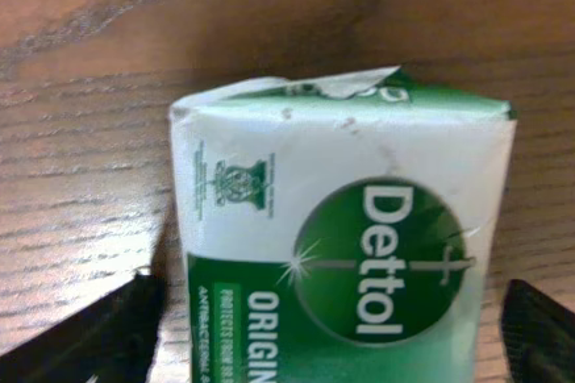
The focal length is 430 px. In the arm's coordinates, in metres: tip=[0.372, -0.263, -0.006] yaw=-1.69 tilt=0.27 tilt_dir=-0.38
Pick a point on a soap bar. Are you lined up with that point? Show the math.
Soap bar: at (353, 237)
Going straight down, the gripper lands at: (328, 312)
Error right in the image ≈ 0.002 m
Error up in the image ≈ 0.026 m
Image right, in the arm's axes = (cos(yaw), sin(yaw)) = (cos(-1.69), sin(-1.69)) = (-0.119, -0.993)
Image up, in the arm's axes = (-sin(yaw), cos(yaw)) = (0.993, -0.119)
Move = error right × image right + error up × image up = 0.002 × (-0.119, -0.993) + 0.026 × (0.993, -0.119) = (0.026, -0.005) m
New position = tip + move = (0.372, -0.263) + (0.026, -0.005) = (0.398, -0.268) m
Length of the move = √(0.026² + (-0.005)²) = 0.026 m
Lined up (within 0.02 m)? 0.026 ≥ 0.02, so no
